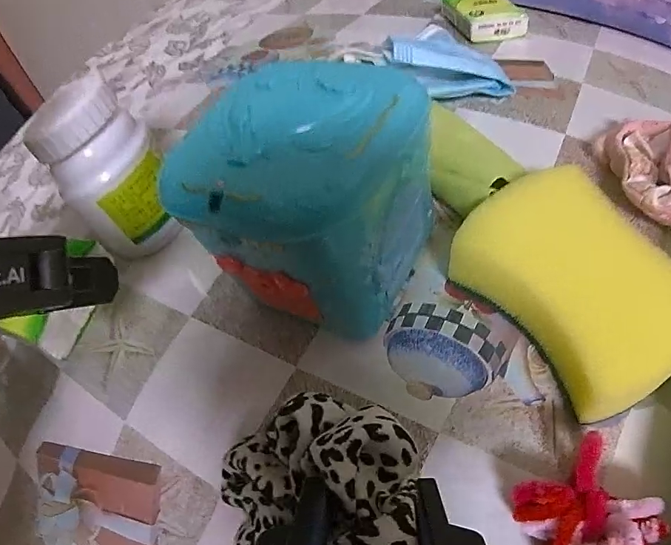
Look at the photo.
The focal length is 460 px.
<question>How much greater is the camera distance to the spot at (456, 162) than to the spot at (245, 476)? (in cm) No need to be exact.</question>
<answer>7</answer>
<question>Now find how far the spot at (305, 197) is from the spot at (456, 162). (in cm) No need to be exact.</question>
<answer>11</answer>
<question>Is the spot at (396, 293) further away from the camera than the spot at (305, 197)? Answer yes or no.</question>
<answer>yes</answer>
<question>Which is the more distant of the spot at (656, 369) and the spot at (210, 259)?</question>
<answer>spot at (210, 259)</answer>
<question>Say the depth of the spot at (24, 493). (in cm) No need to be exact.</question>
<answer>19</answer>
